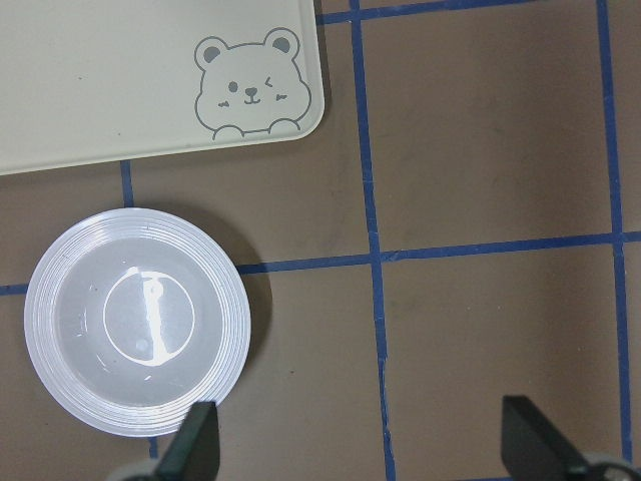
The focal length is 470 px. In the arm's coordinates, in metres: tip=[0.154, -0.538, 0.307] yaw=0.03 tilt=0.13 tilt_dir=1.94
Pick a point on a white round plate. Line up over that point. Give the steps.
White round plate: at (136, 308)
Going straight down, the gripper lands at: (349, 301)
Offset right in the image ≈ -0.219 m
Offset up in the image ≈ -0.001 m
Image right, in the arm's axes = (cos(yaw), sin(yaw)) = (cos(0.03), sin(0.03)) = (1.000, 0.030)
Image up, in the arm's axes = (-sin(yaw), cos(yaw)) = (-0.030, 1.000)
Move = offset right * image right + offset up * image up = -0.219 * (1.000, 0.030) + (-0.001) * (-0.030, 1.000) = (-0.219, -0.008) m
New position = tip + move = (0.154, -0.538) + (-0.219, -0.008) = (-0.065, -0.546) m
Distance to move = sqrt((-0.219)^2 + (-0.008)^2) = 0.219 m
Lined up to begin with (within 0.02 m)? 0.219 >= 0.02, so no
